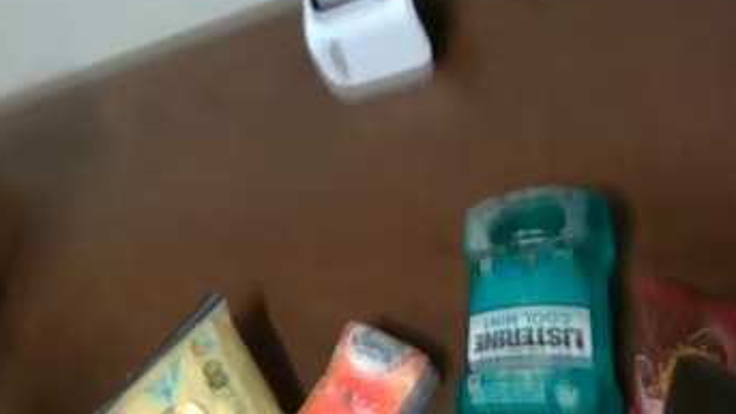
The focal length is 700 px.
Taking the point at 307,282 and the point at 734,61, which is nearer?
the point at 734,61

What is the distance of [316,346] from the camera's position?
43.0 cm

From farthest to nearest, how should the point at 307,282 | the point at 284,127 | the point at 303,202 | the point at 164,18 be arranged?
the point at 164,18 → the point at 284,127 → the point at 303,202 → the point at 307,282

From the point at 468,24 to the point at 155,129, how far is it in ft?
1.033

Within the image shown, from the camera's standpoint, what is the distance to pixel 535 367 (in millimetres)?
319

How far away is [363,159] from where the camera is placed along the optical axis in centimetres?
49.8

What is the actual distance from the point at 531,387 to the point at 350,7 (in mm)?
296

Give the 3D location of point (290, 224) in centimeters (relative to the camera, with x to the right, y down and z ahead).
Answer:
(-5.7, 1.2, 49.9)

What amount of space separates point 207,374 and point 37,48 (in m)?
0.588

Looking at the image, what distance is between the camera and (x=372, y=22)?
48.5 centimetres

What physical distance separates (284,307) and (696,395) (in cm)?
38.1

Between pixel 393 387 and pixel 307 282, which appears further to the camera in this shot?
pixel 307 282

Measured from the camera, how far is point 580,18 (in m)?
0.473

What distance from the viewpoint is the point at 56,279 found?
0.599 meters

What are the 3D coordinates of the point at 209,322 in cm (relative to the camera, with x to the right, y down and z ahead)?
(-9.8, 7.1, 42.1)

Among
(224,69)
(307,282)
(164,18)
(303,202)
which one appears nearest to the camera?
(307,282)

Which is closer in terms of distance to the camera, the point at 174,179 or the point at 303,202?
the point at 303,202

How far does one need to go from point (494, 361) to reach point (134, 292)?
0.320m

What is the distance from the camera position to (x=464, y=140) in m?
0.463

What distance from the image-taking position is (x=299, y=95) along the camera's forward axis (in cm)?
57.5

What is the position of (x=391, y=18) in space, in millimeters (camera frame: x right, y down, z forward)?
(15, -130, 478)

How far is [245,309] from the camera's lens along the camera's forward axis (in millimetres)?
473

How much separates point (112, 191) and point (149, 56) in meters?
0.194
